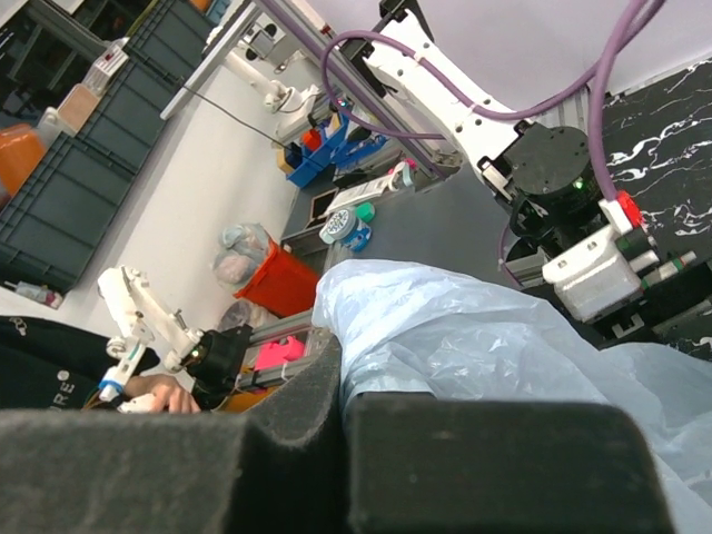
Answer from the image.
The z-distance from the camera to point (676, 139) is 61 centimetres.
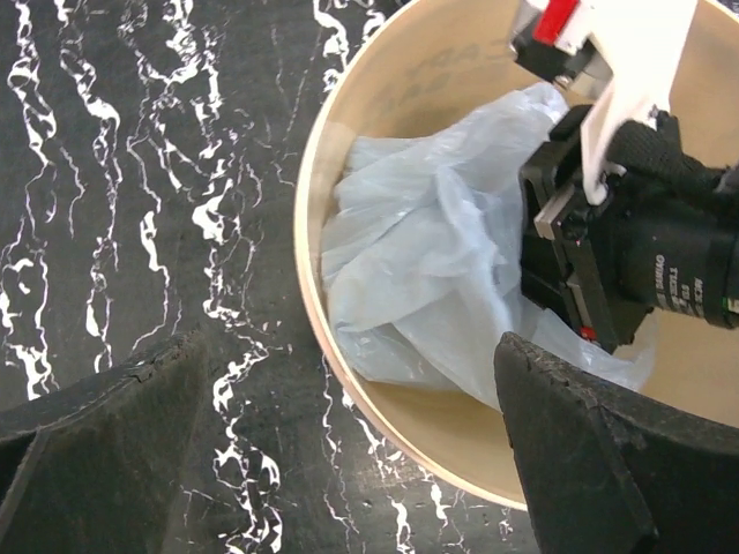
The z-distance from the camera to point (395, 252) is 25 centimetres.
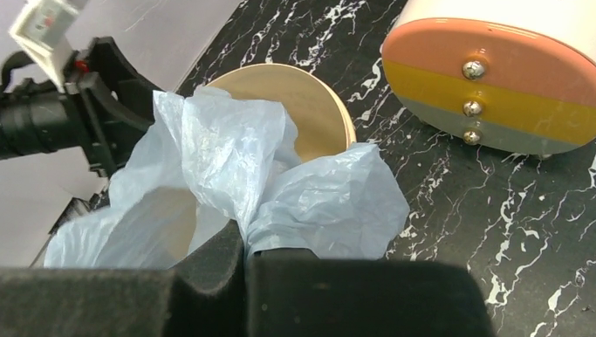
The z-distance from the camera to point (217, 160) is 14 centimetres.
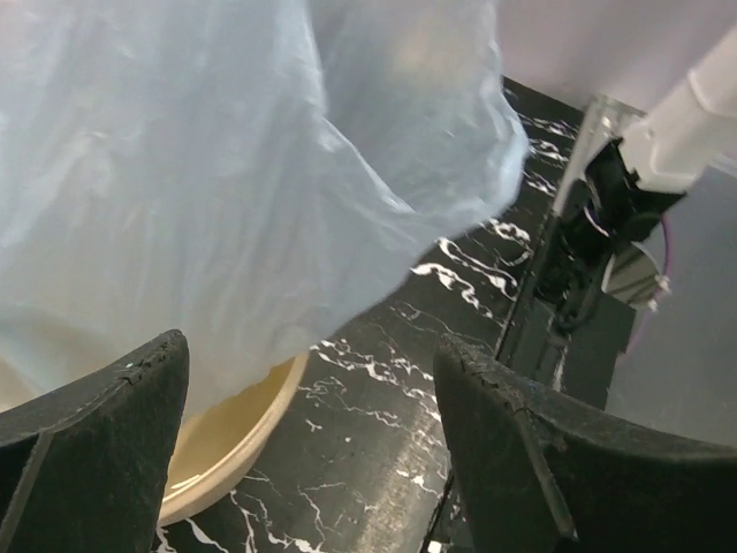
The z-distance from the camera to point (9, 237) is 18 centimetres.
